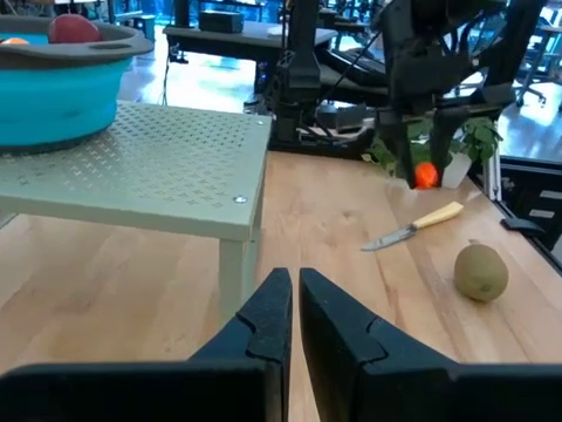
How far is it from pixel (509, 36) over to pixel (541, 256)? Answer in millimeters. Around 371 millimeters.
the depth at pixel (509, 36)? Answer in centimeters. Around 65.0 centimeters.
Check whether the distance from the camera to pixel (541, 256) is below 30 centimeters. No.
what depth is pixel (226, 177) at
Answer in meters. Around 0.275 meters.
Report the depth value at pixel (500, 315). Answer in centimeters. Around 41.2 centimeters.
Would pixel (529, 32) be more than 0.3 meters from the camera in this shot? Yes.
